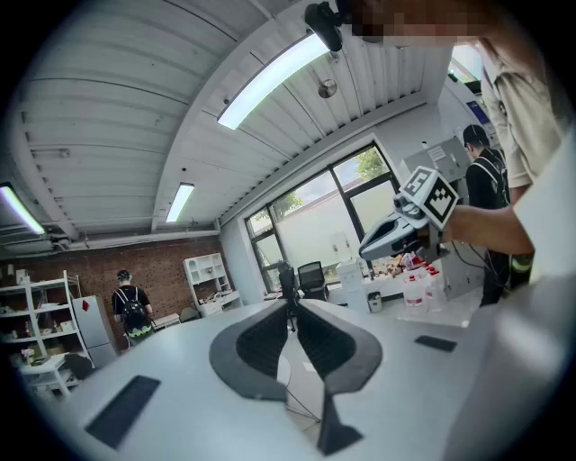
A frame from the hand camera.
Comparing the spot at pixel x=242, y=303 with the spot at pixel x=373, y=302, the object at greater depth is the spot at pixel x=242, y=303.
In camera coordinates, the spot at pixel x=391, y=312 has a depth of 1.4 meters.
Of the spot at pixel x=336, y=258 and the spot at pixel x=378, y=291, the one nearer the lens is the spot at pixel x=378, y=291.
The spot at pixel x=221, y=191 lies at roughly 2.6 meters from the camera.
